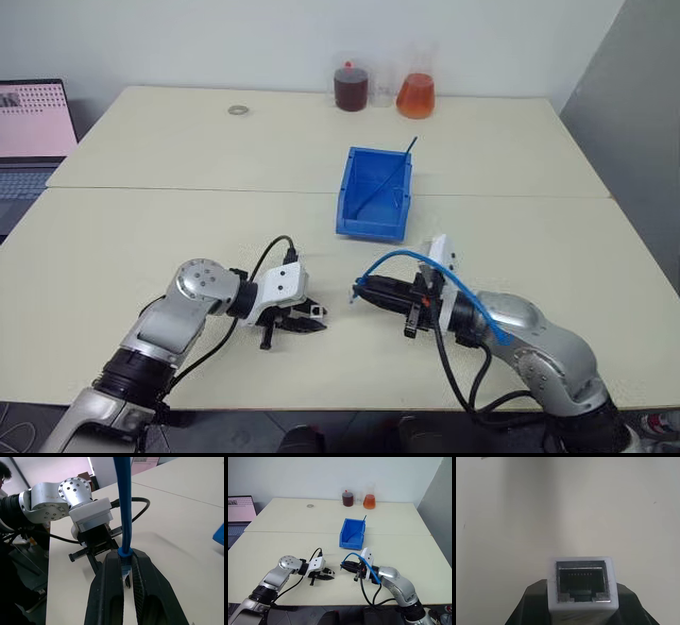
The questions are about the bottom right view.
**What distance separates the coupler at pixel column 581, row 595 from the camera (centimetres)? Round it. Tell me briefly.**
Around 7 centimetres.

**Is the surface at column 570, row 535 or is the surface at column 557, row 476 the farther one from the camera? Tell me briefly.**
I think the surface at column 557, row 476.

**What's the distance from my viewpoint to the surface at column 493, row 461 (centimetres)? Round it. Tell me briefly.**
It's about 14 centimetres away.

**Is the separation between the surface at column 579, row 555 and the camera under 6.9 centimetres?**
No.

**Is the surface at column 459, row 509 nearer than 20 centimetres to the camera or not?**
Yes.

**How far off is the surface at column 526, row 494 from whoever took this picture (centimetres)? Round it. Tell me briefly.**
Roughly 13 centimetres from the viewpoint.

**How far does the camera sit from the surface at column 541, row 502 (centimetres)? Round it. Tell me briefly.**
The camera is 13 centimetres from the surface at column 541, row 502.

